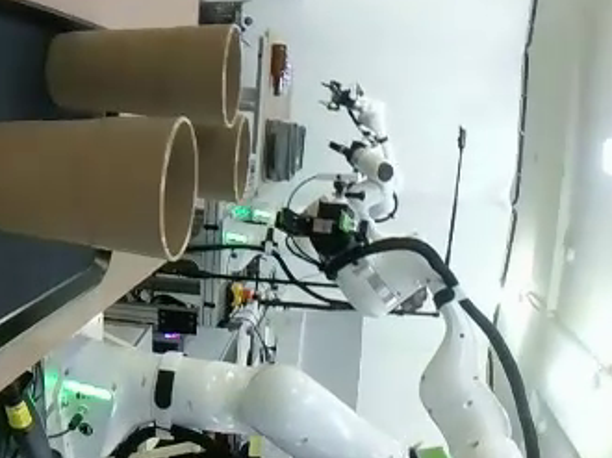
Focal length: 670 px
- Under 1 ft from the camera, pixel (x=483, y=382)? Answer yes or no.
= no
- Tell me the distance from the camera to pixel (x=607, y=264). Measure in feet. A rough figure will do.
= 11
- how much further is pixel (x=280, y=167) than pixel (x=362, y=282) from the cam
Measure in feet. A rough figure will do.
= 5
- How far into the scene is pixel (x=440, y=43), counting from the camera (feet)? A rough figure will do.
= 11
